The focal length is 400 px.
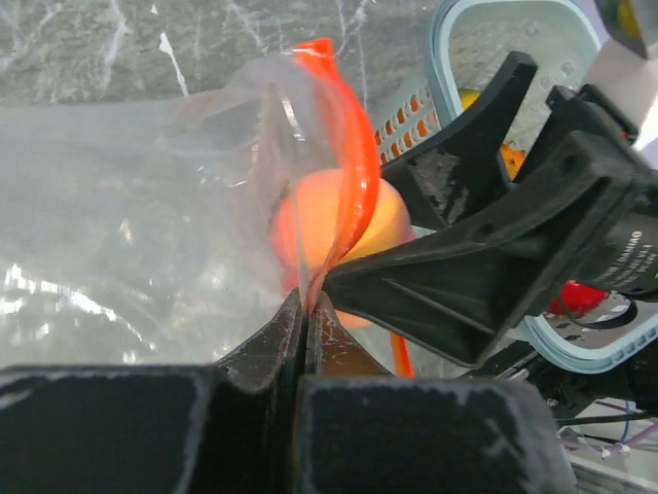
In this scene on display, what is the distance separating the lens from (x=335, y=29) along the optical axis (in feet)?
1.51

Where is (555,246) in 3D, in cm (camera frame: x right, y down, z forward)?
(7.5, -0.1, 13.2)

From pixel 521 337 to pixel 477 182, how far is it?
150 millimetres

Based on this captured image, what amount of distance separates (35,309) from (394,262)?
29.2cm

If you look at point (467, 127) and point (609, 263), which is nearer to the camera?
point (609, 263)

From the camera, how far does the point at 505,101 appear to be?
19.4 centimetres

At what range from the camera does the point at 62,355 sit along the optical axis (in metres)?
0.31

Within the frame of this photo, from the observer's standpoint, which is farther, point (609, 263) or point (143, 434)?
point (609, 263)

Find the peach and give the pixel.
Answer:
[308,221]

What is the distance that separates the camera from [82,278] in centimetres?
32.0

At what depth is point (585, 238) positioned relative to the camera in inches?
5.01

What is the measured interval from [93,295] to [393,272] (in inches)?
10.48

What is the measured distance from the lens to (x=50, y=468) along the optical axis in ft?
0.10

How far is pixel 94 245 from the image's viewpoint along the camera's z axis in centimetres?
32.7

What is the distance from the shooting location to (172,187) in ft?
1.16

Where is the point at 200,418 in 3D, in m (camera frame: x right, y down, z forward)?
(-0.011, 0.015, 0.035)

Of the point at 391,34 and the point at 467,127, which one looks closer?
the point at 467,127

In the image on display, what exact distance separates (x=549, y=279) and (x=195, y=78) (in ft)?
1.20
